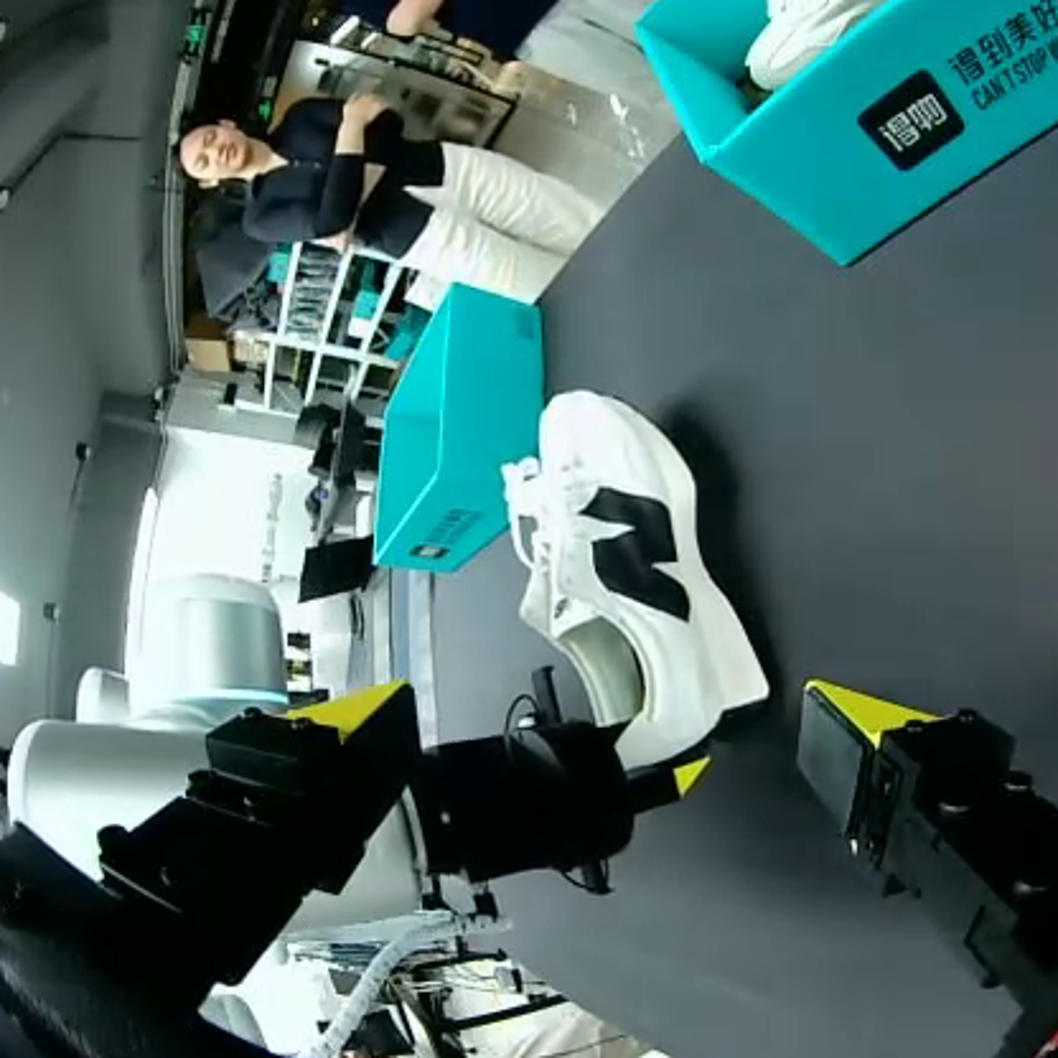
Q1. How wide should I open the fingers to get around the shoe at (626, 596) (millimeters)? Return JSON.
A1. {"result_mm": 126}

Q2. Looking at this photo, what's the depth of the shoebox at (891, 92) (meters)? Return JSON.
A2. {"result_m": 0.195}

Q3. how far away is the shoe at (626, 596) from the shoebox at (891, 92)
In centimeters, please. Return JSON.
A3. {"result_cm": 33.3}

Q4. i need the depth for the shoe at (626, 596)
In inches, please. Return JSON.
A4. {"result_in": 12.6}

